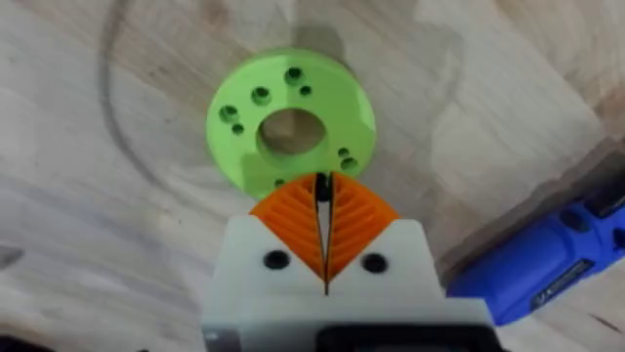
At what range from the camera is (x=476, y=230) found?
0.838ft

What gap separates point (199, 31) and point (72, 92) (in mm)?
77

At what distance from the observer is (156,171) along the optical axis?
21.6cm

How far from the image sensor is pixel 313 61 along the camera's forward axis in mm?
171

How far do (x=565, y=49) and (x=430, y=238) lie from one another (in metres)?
0.141

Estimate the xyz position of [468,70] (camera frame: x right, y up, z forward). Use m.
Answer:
(0.082, 0.054, 0.193)

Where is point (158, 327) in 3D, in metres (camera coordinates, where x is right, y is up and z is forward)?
(-0.131, -0.130, 0.296)

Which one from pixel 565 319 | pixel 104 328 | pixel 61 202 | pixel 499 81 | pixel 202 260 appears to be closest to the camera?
pixel 499 81

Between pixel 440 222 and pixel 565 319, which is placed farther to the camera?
pixel 565 319

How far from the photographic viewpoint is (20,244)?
24.1 cm

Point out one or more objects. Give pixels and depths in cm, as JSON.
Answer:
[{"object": "blue screwdriver", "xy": [547, 269], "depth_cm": 22.2}, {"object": "lime-green disc", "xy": [288, 116], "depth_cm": 19.4}]

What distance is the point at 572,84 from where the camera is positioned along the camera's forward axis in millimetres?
200

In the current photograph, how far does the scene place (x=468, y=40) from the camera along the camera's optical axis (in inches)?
7.25

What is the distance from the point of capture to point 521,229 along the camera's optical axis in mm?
257

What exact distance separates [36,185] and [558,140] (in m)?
0.319

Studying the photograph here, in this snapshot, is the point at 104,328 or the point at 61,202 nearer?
the point at 61,202

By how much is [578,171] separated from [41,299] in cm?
39.4

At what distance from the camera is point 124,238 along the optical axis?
24.2cm
